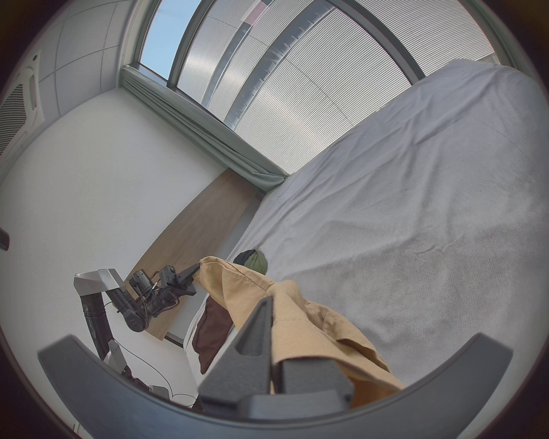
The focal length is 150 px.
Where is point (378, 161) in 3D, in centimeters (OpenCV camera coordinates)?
(32.7, -18.3, 38.6)

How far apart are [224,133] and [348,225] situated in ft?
4.18

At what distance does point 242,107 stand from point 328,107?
710 mm

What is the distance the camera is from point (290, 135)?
112.3 centimetres

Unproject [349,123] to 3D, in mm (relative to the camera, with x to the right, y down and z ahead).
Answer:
(558, -717, 906)

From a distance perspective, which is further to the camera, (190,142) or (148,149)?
(190,142)

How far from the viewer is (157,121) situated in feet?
3.76

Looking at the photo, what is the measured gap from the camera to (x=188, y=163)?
122.1cm

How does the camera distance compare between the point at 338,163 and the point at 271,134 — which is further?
the point at 271,134

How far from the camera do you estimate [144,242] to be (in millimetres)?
795

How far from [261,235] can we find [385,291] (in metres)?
0.65

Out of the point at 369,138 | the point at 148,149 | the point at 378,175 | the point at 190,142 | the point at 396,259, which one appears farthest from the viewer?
the point at 190,142

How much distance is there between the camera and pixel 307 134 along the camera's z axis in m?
1.07

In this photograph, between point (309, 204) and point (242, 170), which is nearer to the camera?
point (309, 204)

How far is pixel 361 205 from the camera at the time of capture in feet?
1.11

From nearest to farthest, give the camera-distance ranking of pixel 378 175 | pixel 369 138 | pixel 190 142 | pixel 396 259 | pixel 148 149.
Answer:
pixel 396 259
pixel 378 175
pixel 369 138
pixel 148 149
pixel 190 142

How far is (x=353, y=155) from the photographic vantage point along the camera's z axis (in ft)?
1.81

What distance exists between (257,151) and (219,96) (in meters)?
0.64

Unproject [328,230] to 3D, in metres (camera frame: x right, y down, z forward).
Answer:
(0.147, 0.029, 0.386)

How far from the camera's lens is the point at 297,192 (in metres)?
0.80

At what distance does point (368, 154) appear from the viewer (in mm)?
461

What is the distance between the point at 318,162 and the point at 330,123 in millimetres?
401

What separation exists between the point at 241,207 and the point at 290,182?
1.687ft
